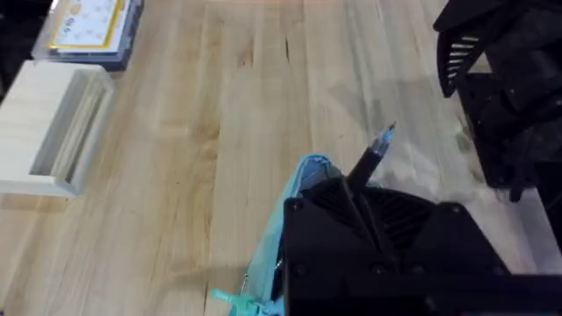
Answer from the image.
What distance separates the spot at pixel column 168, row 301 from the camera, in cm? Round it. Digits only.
37

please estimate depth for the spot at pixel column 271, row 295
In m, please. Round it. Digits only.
0.29

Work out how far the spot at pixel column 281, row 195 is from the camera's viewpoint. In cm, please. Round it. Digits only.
44

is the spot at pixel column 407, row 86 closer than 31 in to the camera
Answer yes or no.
yes

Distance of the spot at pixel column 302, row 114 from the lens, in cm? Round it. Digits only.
50

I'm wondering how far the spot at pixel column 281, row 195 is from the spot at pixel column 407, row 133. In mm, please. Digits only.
218

